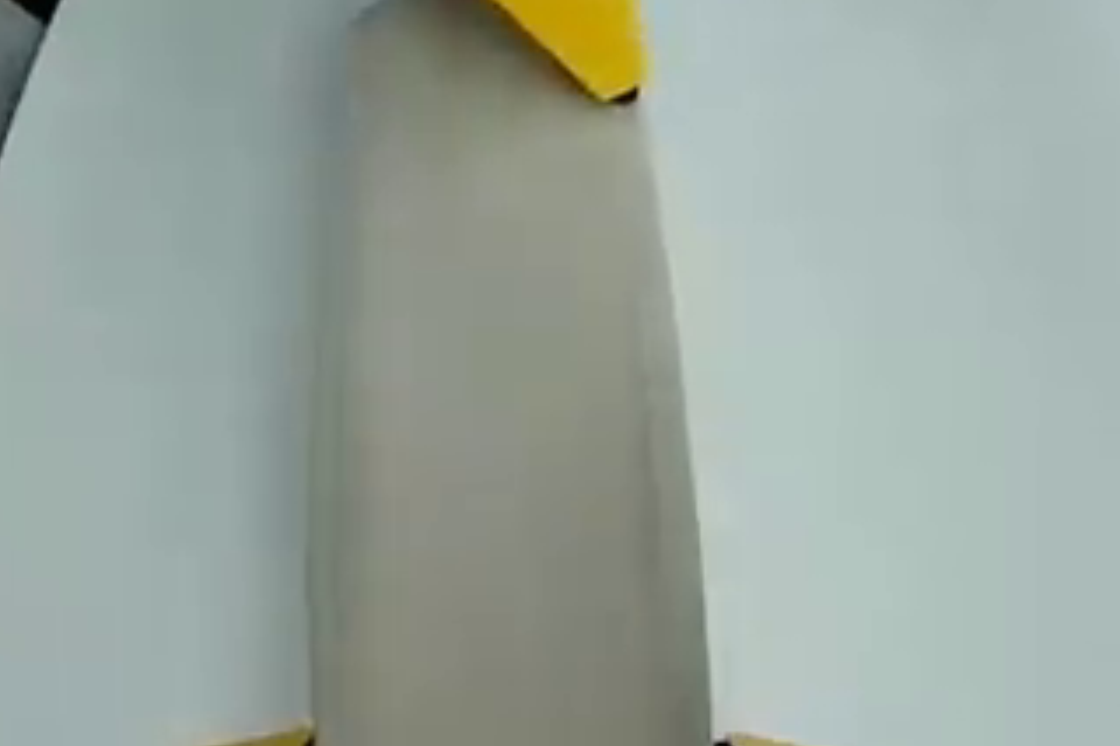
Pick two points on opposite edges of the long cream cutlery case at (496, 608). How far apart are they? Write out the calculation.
Physical size: about 5.7 cm
Edge pixels: (313, 616), (701, 601)
Apparent size = sqrt((701 - 313)^2 + (616 - 601)^2) = 388 px
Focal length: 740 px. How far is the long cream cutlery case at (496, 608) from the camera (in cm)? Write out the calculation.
Distance = focal length * physical size / apparent size = 740 * 5.7 / 388 = 10.9 cm
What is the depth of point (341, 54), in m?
0.20
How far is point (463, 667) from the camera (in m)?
0.10
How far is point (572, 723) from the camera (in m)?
0.10
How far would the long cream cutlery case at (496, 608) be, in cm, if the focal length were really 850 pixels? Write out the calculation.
Distance = focal length * physical size / apparent size = 850 * 5.7 / 388 = 12.5 cm
